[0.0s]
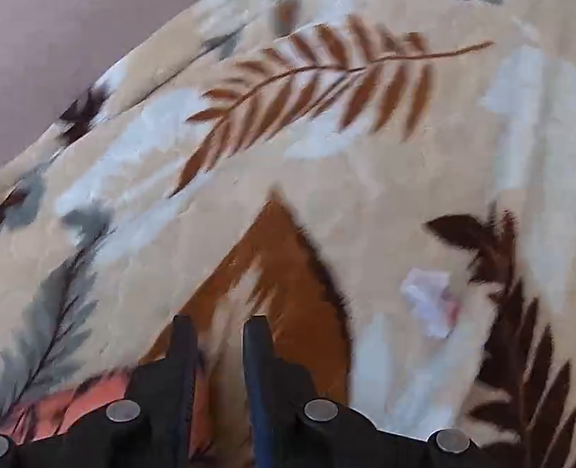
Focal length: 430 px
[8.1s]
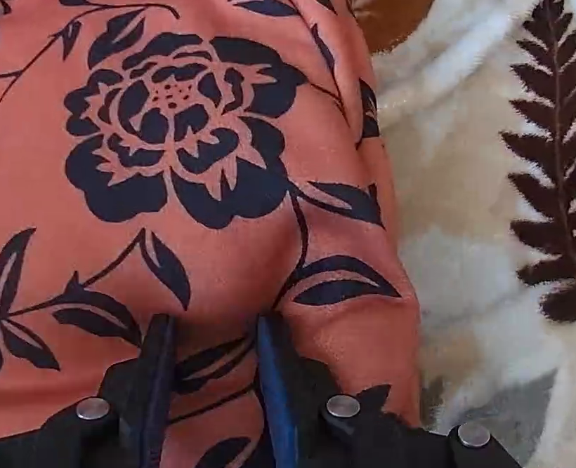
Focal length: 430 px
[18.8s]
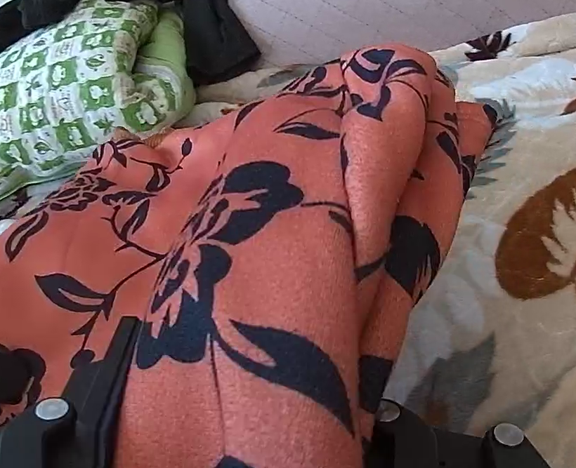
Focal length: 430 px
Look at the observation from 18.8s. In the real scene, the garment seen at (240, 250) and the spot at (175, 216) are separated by 115 mm, point to point.
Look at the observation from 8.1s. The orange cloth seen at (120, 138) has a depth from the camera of 119 mm.
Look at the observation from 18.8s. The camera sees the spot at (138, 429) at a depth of 74 mm.
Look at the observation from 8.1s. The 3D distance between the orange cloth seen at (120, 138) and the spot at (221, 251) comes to 47 mm.
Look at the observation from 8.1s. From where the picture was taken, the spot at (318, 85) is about 129 mm away.
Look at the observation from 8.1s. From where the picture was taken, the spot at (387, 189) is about 132 mm away.
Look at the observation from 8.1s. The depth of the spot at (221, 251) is 112 mm.
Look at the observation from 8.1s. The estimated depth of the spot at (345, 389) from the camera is 106 mm.
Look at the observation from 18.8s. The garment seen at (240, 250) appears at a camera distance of 89 mm.
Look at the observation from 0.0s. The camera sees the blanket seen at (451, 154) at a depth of 196 mm.
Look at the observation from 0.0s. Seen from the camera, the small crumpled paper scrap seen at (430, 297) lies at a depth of 169 mm.
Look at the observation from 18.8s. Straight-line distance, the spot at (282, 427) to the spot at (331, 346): 17 mm.
